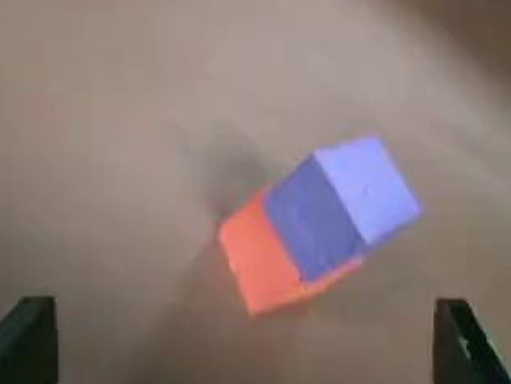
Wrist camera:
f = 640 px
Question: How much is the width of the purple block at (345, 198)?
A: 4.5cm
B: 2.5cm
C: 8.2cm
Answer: C

